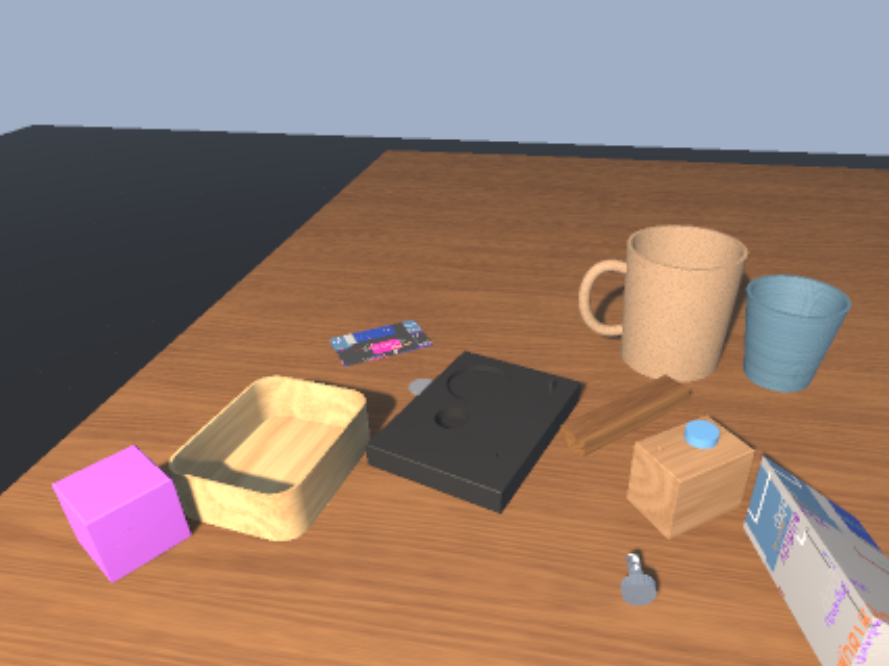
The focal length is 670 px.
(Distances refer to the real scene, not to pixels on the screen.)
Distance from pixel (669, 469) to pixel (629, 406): 11.7 cm
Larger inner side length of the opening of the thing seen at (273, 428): 11.4 cm
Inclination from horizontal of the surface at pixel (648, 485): 90°
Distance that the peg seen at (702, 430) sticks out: 0.7 cm
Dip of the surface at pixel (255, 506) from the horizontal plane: 90°
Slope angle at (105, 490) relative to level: 0°
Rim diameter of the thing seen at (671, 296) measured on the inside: 8.9 cm
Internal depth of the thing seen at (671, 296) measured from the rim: 10.3 cm
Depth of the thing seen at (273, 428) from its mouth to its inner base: 3.7 cm
